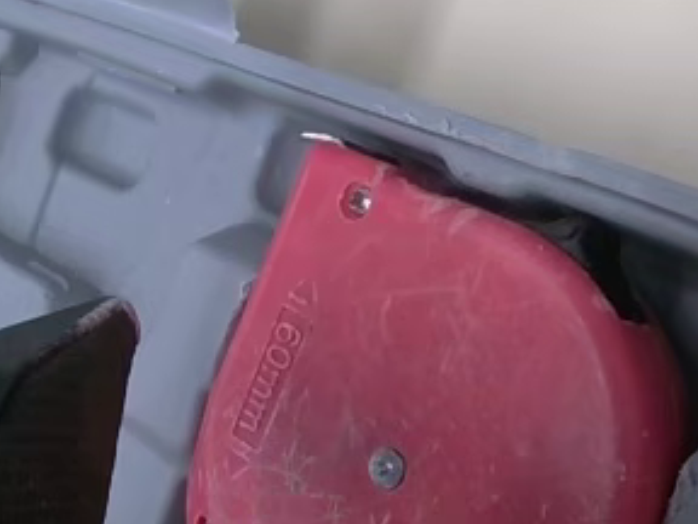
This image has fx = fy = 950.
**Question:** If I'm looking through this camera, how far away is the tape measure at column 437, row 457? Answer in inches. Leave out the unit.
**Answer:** 3.9

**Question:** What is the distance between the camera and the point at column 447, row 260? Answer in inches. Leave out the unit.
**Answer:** 4.0

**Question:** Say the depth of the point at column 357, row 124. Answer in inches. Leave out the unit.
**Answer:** 4.4

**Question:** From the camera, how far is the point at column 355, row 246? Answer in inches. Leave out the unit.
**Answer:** 4.3

